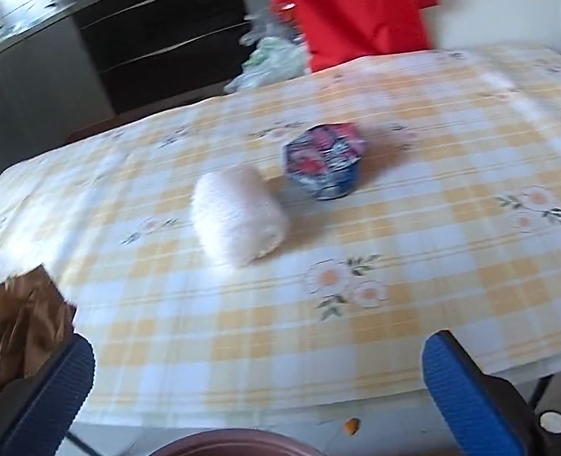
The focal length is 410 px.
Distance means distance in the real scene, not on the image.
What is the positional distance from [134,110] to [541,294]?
2283 mm

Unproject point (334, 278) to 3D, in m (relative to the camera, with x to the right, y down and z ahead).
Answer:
(0.044, 0.041, 0.335)

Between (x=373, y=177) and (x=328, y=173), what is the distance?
53 mm

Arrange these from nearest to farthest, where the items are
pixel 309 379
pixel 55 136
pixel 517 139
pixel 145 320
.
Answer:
pixel 309 379
pixel 145 320
pixel 517 139
pixel 55 136

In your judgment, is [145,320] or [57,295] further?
[145,320]

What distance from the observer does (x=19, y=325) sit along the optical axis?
0.533 feet

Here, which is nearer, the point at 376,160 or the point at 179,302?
the point at 179,302

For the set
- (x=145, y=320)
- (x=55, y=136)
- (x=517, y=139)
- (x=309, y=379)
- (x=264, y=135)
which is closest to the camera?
(x=309, y=379)

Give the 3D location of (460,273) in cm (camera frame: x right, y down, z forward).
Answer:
(14.3, 3.6, 30.3)

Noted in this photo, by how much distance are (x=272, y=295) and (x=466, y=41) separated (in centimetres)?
62.1

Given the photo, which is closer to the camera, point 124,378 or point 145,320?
point 124,378

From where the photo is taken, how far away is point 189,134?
0.64 meters

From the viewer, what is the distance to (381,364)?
0.867ft

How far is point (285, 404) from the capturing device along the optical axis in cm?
26.0

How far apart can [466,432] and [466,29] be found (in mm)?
758

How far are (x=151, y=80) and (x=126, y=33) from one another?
0.30m

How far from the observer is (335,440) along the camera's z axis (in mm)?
684

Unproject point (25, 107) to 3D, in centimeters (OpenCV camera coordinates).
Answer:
(-132.8, -63.2, 179.7)

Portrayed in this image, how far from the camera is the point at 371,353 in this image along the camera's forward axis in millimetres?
273

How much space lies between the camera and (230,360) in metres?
0.30

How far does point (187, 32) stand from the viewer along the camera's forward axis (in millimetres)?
1921

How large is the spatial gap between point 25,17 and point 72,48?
0.85 m

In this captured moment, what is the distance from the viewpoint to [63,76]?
1.99 m
